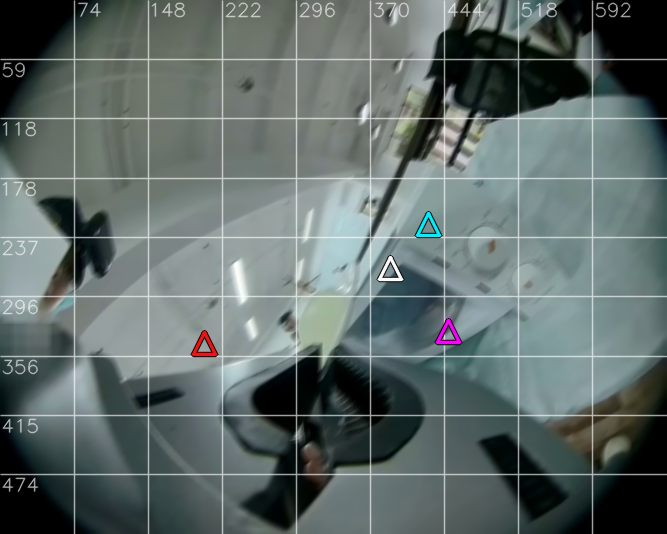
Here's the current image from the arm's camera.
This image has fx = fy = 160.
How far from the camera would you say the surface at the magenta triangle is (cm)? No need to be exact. 26 centimetres
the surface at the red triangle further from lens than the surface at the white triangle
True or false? true
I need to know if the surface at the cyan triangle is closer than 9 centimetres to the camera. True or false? false
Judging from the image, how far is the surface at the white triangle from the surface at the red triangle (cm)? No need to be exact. 478 centimetres
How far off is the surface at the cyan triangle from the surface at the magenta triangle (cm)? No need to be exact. 26 centimetres
